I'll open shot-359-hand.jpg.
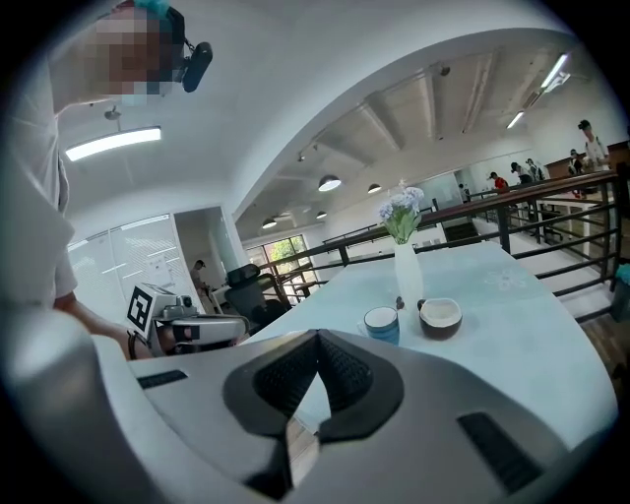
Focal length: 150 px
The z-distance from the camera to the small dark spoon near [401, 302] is 0.29 meters.
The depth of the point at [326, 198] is 6.66 meters.
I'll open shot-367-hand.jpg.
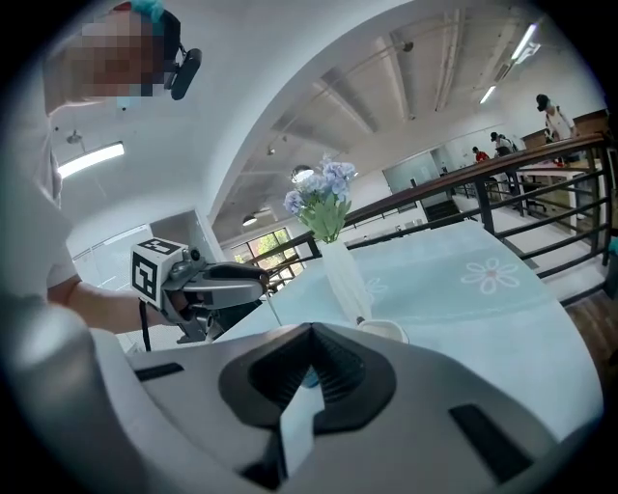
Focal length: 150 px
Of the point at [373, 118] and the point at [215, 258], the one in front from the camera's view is the point at [215, 258].
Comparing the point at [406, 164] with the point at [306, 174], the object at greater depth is the point at [406, 164].
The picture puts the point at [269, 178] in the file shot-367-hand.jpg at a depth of 4.80 meters.
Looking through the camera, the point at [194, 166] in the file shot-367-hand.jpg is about 2.21 meters away.
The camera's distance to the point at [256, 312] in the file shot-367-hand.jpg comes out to 0.67 meters.
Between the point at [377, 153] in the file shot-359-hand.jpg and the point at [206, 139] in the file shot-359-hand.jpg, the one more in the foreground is the point at [206, 139] in the file shot-359-hand.jpg.
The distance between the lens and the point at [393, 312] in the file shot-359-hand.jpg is 0.31 meters.
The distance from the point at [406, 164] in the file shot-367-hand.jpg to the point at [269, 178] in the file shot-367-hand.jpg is 5.56 meters.
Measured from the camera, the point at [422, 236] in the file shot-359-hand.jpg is 5.33 meters away.
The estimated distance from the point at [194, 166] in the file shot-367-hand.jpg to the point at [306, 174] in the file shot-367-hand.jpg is 2.29 meters.
